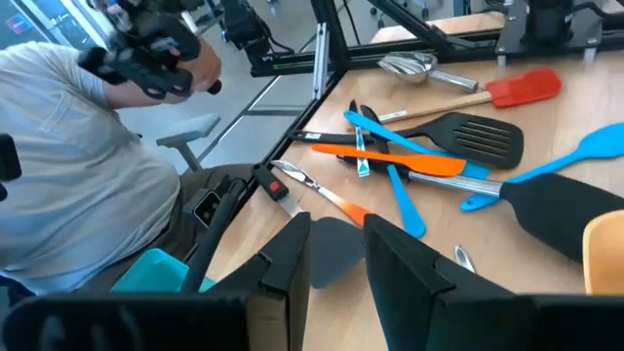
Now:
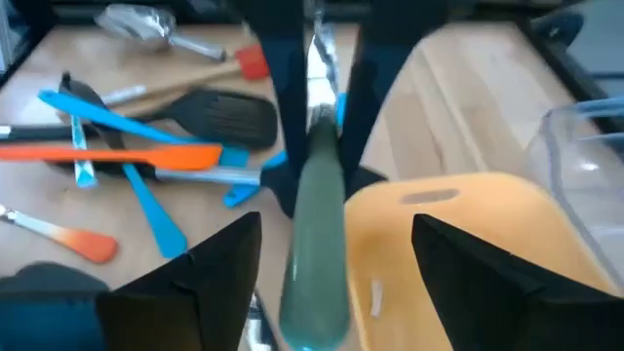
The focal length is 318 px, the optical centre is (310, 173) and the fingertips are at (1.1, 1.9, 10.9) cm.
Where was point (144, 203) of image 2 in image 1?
[397, 193]
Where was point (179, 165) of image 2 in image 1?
[428, 170]
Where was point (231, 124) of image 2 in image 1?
[477, 143]
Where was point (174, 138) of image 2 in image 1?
[426, 150]
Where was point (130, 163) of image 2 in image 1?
[392, 164]
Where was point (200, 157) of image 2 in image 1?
[446, 166]
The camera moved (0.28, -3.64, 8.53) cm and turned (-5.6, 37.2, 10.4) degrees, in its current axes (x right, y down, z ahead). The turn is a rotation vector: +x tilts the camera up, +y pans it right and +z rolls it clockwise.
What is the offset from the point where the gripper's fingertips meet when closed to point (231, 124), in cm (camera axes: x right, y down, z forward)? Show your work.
In image 1: (477, 143)
Lens distortion: small
Corrected for the turn = (477, 143) rotated by (5.6, -37.2, -10.4) degrees = (248, 106)
Disparity in y = 106 − 124 = -18 px
Pixels from centre = 106 − 173 = -67 px
Depth = (focal length × move down − pixels from centre × move ahead) ÷ disparity = (318 × (-3.64) − (-67) × 8.53) ÷ (-18) = (-1157.52 − (-571.51)) ÷ (-18) = -586.01 ÷ (-18) = 32.6 cm
Right of the camera = (x − centre x) × depth ÷ focal length = (231 − 310) × 32.6 ÷ 318 = -8.1 cm
Down from the camera = (y − centre y) × depth ÷ focal length = (124 − 173) × 32.6 ÷ 318 = -5.0 cm
Offset = (right, down, depth) − fingertips = (-8.1, -5.0, 32.6) − (1.1, 1.9, 10.9) = (-9.2, -6.9, 21.7) cm
Between the fingers? no
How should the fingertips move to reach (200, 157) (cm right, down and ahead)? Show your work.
In image 1: (446, 166)
Lens distortion: small
Corrected for the turn = (446, 166) rotated by (5.6, -37.2, -10.4) degrees = (225, 130)
Disparity in y = 130 − 157 = -27 px
Pixels from centre = 130 − 173 = -43 px
Depth = (focal length × move down − pixels from centre × move ahead) ÷ disparity = (318 × (-3.64) − (-43) × 8.53) ÷ (-27) = (-1157.52 − (-366.79)) ÷ (-27) = -790.73 ÷ (-27) = 29.3 cm
Right of the camera = (x − centre x) × depth ÷ focal length = (200 − 310) × 29.3 ÷ 318 = -10.1 cm
Down from the camera = (y − centre y) × depth ÷ focal length = (157 − 173) × 29.3 ÷ 318 = -1.5 cm
Offset = (right, down, depth) − fingertips = (-10.1, -1.5, 29.3) − (1.1, 1.9, 10.9) = (-11.2, -3.4, 18.4) cm
Between the fingers? no
